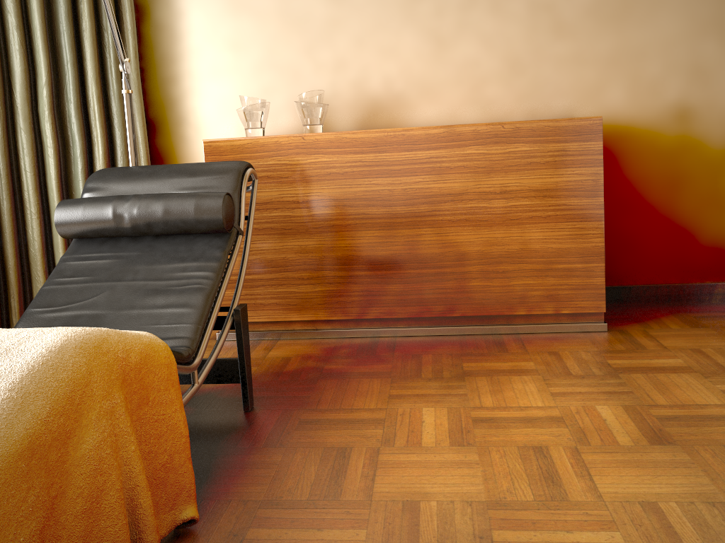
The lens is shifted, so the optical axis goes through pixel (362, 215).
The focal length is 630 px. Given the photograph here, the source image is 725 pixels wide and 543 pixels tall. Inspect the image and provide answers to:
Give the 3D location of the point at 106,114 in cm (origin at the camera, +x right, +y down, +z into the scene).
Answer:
(-119, -47, 291)

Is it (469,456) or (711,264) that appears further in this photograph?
(711,264)

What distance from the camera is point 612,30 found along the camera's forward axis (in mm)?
2905

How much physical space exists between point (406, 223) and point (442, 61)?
2.85ft

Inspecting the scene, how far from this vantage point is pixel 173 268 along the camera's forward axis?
1.91 m

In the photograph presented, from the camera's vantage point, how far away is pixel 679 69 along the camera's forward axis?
114 inches

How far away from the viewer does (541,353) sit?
240 centimetres

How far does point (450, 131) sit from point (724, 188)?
1.39m

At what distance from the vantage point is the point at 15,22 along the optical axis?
8.60 ft

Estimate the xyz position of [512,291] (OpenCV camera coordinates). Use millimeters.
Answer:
(634, 322, 2636)

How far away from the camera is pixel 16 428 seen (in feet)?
2.96

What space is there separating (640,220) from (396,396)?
1630mm

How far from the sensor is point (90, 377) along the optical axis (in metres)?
1.08

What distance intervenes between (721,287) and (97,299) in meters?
2.73

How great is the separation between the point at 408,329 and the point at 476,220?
0.55m

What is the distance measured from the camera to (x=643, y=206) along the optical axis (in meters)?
2.97

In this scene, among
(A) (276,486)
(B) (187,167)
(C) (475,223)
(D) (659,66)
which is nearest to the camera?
(A) (276,486)

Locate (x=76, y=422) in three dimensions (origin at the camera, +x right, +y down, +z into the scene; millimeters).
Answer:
(-471, 342, 1030)

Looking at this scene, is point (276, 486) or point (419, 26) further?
point (419, 26)

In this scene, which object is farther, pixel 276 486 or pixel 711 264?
pixel 711 264

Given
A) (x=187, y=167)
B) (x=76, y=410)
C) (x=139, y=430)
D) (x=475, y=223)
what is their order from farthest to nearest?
(x=475, y=223) > (x=187, y=167) > (x=139, y=430) > (x=76, y=410)

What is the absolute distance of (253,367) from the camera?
242 centimetres

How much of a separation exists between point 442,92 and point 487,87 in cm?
22
